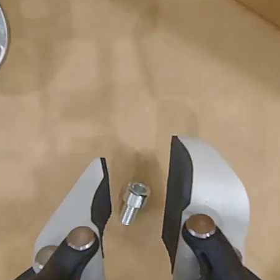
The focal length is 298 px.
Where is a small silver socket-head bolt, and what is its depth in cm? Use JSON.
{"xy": [135, 202], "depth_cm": 14.1}
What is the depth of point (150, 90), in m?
0.139
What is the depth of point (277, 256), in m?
0.166
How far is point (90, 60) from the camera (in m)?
0.134
